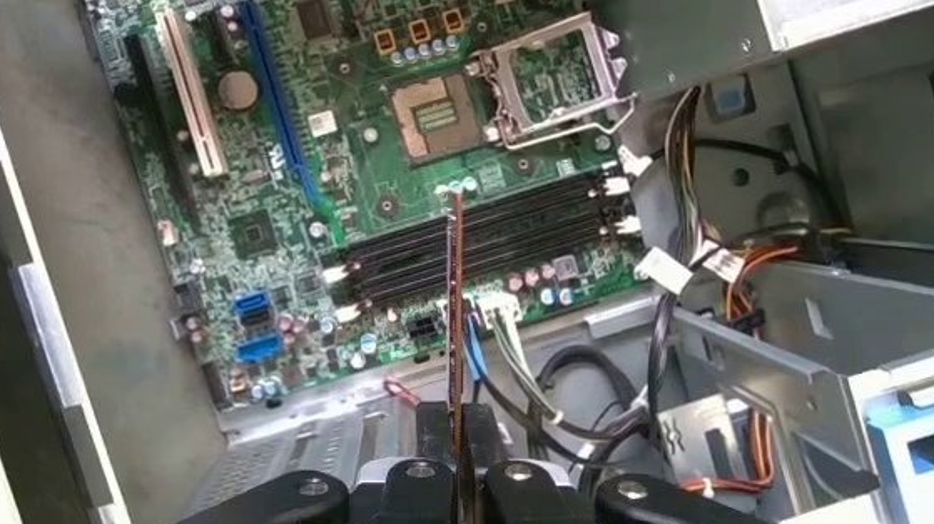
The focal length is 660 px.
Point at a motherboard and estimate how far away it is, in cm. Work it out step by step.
Location: (328, 75)
Endpoints: (141, 181), (608, 51)
Size in pixels = √((608 - 141)² + (181 - 51)²) = 485 px
Real size ≈ 24.8 cm
Distance = focal length × real size / size in pixels = 660 × 24.8 / 485 = 33.7 cm
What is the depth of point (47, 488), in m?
0.196
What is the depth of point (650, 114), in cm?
35.7
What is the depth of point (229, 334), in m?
0.351
